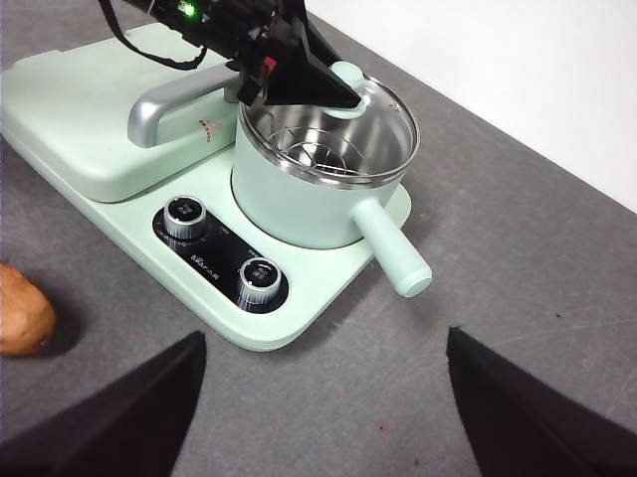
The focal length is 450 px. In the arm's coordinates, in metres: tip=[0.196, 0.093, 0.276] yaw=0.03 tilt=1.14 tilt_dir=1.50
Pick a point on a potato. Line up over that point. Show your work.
Potato: pixel (27, 318)
Where the gripper would land: below the image
Error right in the image ≈ -0.170 m
Error up in the image ≈ 0.110 m
Image right, in the arm's axes = (cos(yaw), sin(yaw)) = (cos(0.03), sin(0.03)) = (1.000, 0.030)
Image up, in the arm's axes = (-sin(yaw), cos(yaw)) = (-0.030, 1.000)
Move = error right × image right + error up × image up = -0.170 × (1.000, 0.030) + 0.110 × (-0.030, 1.000) = (-0.173, 0.105) m
Goal = tip + move = (0.196, 0.093) + (-0.173, 0.105) = (0.023, 0.198) m
Distance to move = √((-0.173)² + 0.105²) = 0.202 m
Lined up to begin with (within 0.02 m)? 0.202 ≥ 0.02, so no
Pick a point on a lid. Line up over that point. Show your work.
Lid: pixel (356, 148)
Where the gripper would land: below the image
Error right in the image ≈ 0.059 m
Error up in the image ≈ 0.301 m
Image right, in the arm's axes = (cos(yaw), sin(yaw)) = (cos(0.03), sin(0.03)) = (1.000, 0.030)
Image up, in the arm's axes = (-sin(yaw), cos(yaw)) = (-0.030, 1.000)
Move = error right × image right + error up × image up = 0.059 × (1.000, 0.030) + 0.301 × (-0.030, 1.000) = (0.050, 0.303) m
Goal = tip + move = (0.196, 0.093) + (0.050, 0.303) = (0.246, 0.396) m
Distance to move = √(0.050² + 0.303²) = 0.307 m
Lined up to begin with (within 0.02 m)? 0.307 ≥ 0.02, so no
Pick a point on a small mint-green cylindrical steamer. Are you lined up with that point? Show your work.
Small mint-green cylindrical steamer: pixel (317, 171)
Where the gripper would land: below the image
Error right in the image ≈ 0.013 m
Error up in the image ≈ 0.203 m
Image right, in the arm's axes = (cos(yaw), sin(yaw)) = (cos(0.03), sin(0.03)) = (1.000, 0.030)
Image up, in the arm's axes = (-sin(yaw), cos(yaw)) = (-0.030, 1.000)
Move = error right × image right + error up × image up = 0.013 × (1.000, 0.030) + 0.203 × (-0.030, 1.000) = (0.007, 0.203) m
Goal = tip + move = (0.196, 0.093) + (0.007, 0.203) = (0.203, 0.296) m
Distance to move = √(0.007² + 0.203²) = 0.203 m
Lined up (within 0.02 m)? 0.203 ≥ 0.02, so no
